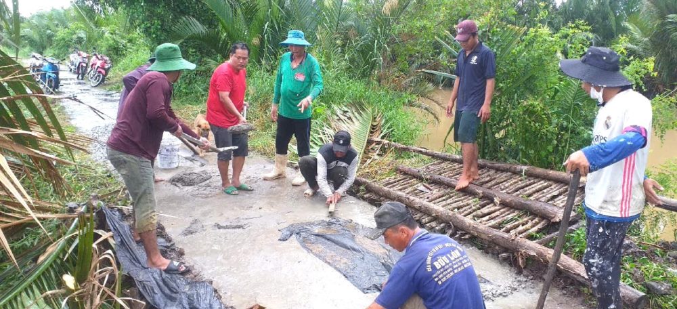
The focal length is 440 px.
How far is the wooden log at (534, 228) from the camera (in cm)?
379.0
